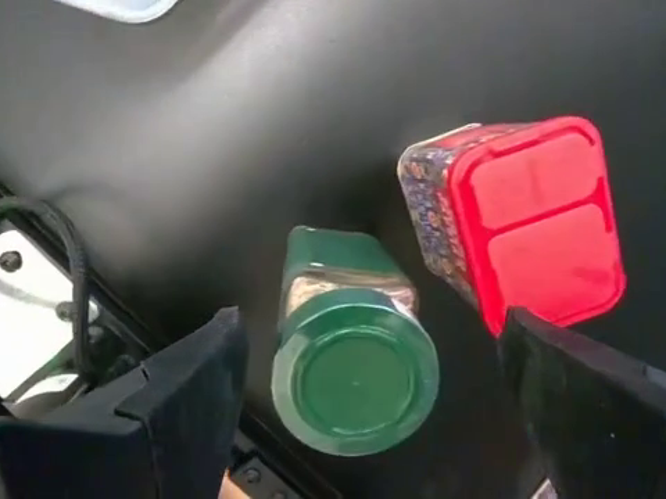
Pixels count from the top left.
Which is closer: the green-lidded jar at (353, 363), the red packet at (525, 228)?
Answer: The green-lidded jar.
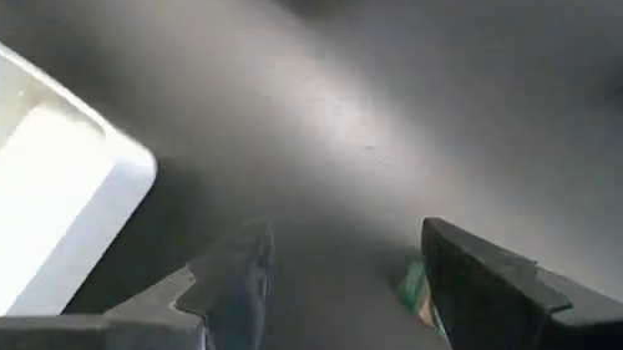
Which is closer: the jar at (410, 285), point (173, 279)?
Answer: Point (173, 279).
